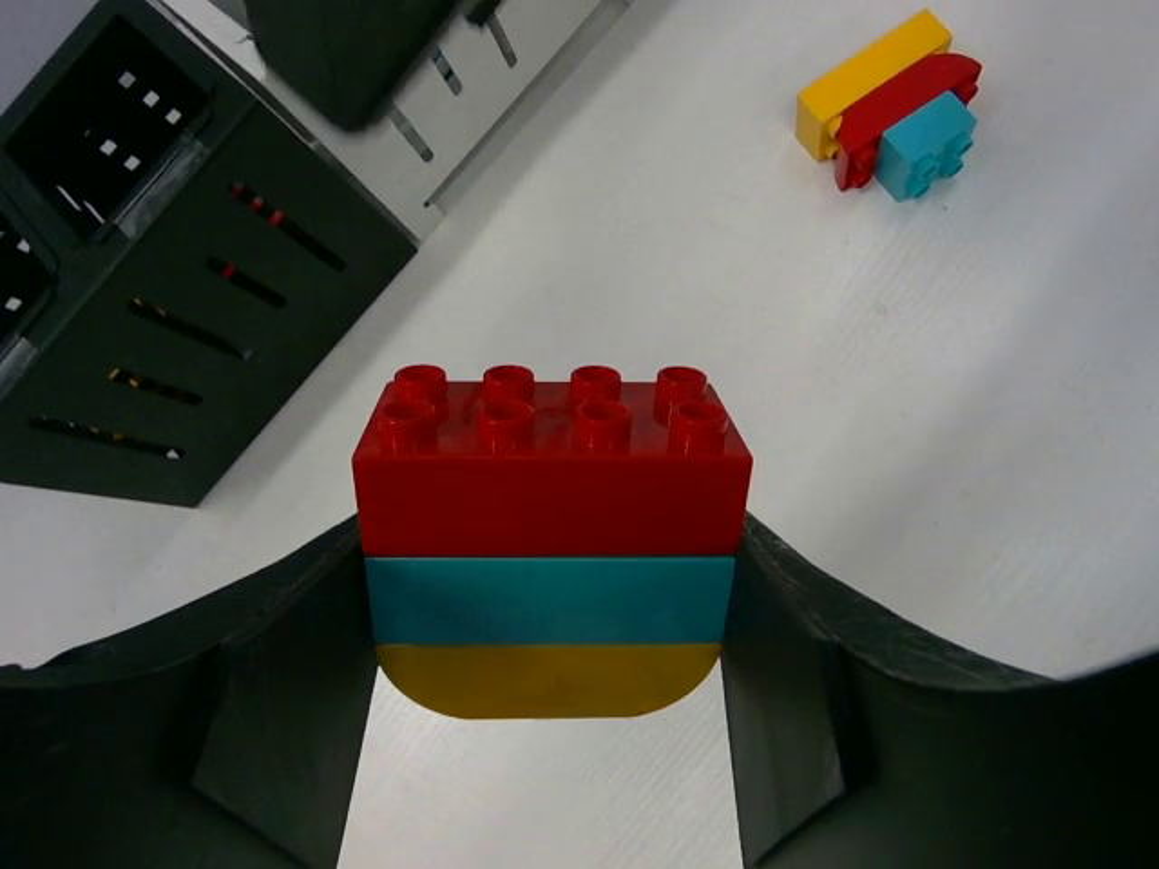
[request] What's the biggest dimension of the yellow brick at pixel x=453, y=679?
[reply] 5.8 centimetres
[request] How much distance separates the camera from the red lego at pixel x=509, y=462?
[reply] 10.9 centimetres
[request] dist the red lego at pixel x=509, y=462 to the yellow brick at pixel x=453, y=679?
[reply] 4.7 centimetres
